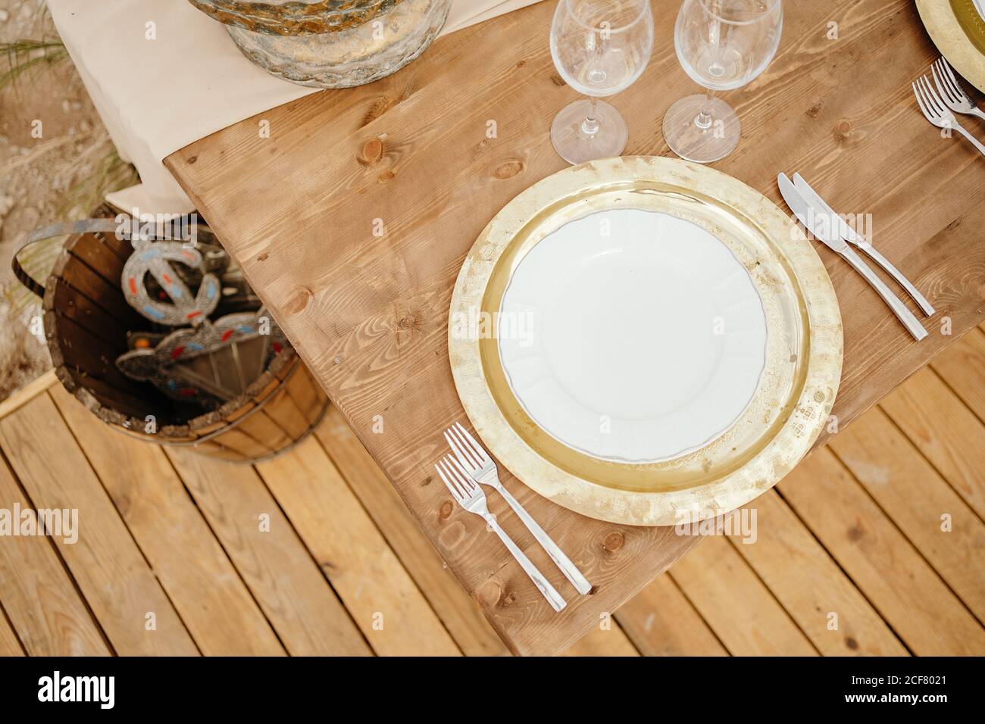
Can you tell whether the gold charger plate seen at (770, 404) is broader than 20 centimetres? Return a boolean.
true

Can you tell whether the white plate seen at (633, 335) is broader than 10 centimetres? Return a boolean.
true

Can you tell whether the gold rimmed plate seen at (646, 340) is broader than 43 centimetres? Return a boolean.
false

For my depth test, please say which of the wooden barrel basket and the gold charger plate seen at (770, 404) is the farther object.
the wooden barrel basket

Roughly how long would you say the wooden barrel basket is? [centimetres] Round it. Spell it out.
thirty-nine centimetres

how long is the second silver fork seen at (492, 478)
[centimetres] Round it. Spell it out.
eighteen centimetres

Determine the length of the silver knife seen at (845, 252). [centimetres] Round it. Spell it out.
nineteen centimetres

